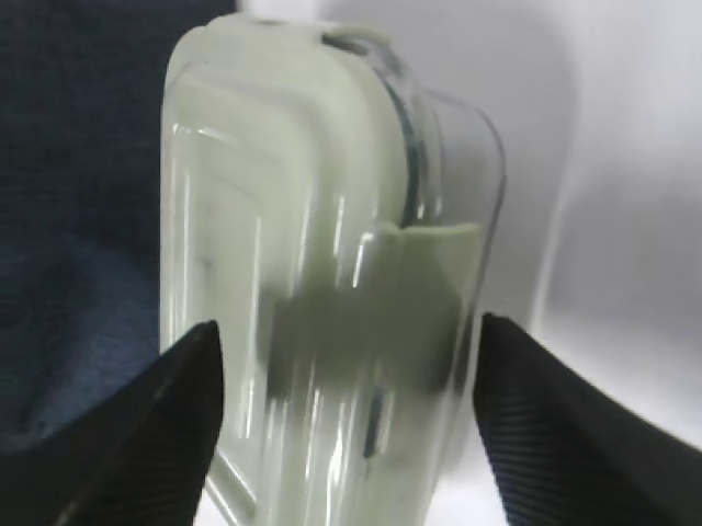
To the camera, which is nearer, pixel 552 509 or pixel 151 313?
pixel 552 509

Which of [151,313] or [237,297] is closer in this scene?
[237,297]

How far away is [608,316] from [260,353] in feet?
0.277

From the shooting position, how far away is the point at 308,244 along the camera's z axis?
0.371 ft

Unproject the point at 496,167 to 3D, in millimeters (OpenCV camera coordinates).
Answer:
(39, -21, 146)

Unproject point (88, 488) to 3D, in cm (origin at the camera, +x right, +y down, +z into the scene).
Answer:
(-3.1, 2.8, 6.3)

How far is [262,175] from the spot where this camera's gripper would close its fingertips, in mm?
46

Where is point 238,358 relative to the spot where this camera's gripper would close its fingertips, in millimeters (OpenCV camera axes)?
(-30, 6, 24)

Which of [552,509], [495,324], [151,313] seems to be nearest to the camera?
[552,509]

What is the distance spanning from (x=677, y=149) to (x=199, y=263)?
124 mm

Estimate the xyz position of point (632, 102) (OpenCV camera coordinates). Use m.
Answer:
(0.061, -0.031, 0.118)

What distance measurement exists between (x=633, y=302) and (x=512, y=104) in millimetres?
57

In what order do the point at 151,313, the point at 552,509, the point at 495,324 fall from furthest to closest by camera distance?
the point at 151,313 → the point at 495,324 → the point at 552,509

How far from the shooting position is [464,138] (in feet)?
0.492

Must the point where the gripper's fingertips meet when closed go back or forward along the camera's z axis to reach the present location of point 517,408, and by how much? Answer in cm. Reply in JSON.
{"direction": "back", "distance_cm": 2.5}

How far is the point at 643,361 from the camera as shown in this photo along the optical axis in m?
0.123

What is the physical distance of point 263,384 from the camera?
0.438 ft

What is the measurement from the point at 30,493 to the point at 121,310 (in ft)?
0.562

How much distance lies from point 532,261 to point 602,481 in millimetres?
81

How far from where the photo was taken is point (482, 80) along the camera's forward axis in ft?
0.483

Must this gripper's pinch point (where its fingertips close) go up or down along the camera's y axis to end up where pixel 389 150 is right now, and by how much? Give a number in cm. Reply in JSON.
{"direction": "up", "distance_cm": 4.4}

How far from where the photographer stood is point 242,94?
0.426ft

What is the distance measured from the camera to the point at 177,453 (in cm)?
9.2

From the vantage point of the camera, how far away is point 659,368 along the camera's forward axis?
0.121m

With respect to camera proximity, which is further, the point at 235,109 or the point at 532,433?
the point at 235,109

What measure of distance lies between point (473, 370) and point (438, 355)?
48mm

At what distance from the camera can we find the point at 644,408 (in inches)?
4.91
